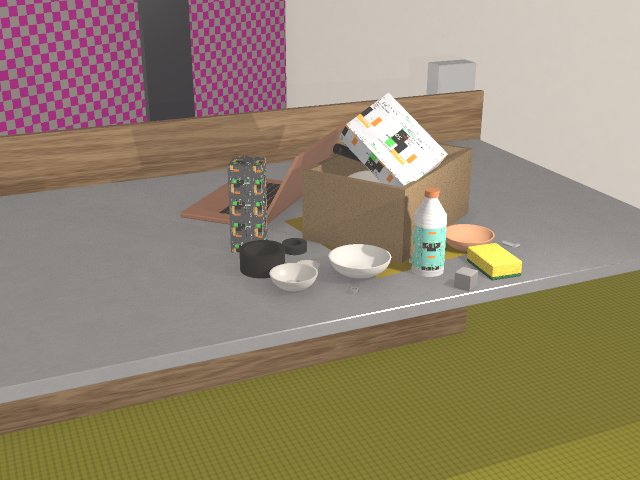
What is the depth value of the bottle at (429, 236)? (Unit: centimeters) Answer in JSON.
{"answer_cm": 171}
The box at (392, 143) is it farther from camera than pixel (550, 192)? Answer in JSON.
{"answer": false}
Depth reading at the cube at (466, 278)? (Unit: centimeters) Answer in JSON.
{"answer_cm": 167}
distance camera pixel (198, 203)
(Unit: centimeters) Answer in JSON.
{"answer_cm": 213}
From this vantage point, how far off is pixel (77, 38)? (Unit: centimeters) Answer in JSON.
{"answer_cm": 388}
